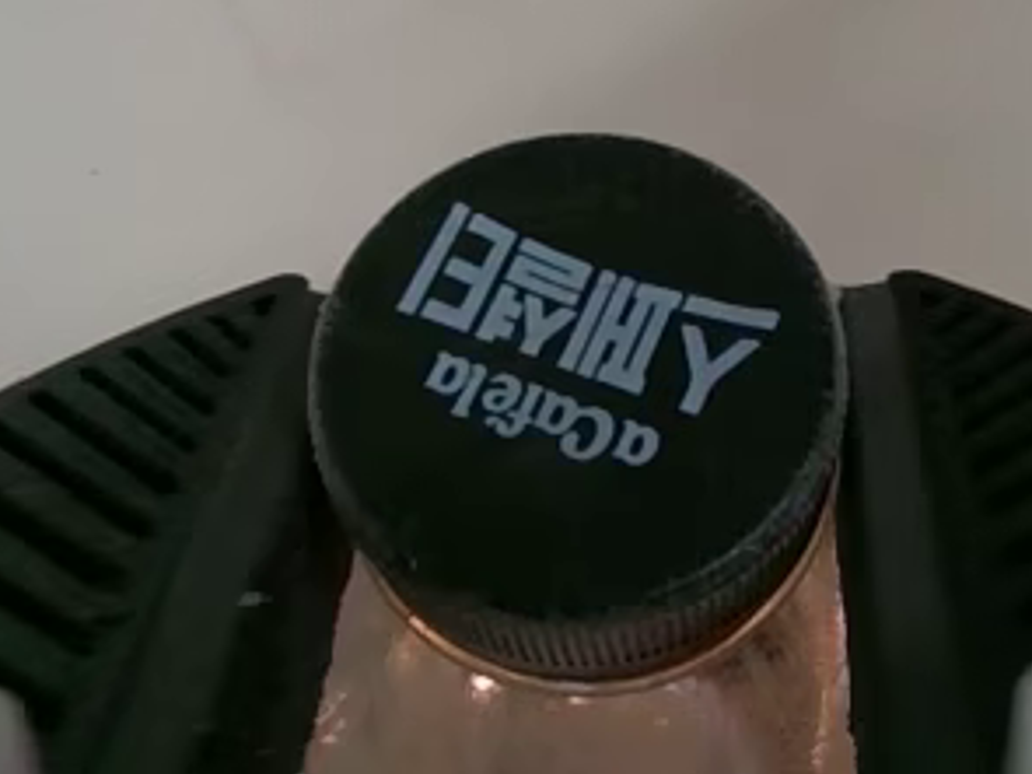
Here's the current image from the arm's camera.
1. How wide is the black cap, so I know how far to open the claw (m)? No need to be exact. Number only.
0.04
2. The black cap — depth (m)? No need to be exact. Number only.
0.10
